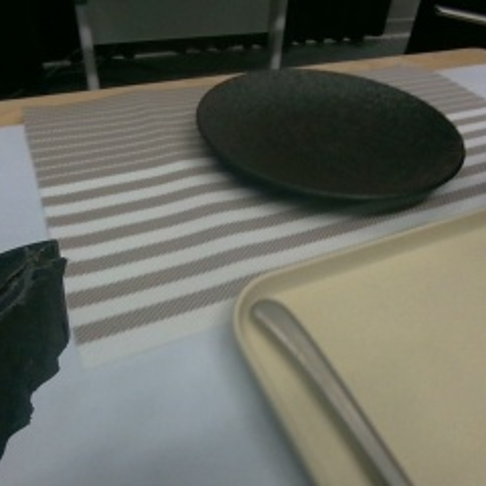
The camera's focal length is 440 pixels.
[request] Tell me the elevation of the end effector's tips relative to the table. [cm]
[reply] 9.9cm.
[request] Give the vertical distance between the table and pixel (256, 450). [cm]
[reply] 0.0cm.
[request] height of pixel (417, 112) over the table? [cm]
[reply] 2.0cm.
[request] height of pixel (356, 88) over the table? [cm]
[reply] 2.0cm.
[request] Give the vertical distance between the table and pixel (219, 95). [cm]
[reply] 2.2cm.
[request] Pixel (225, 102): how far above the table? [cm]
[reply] 1.9cm.
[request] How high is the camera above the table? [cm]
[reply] 18.0cm.
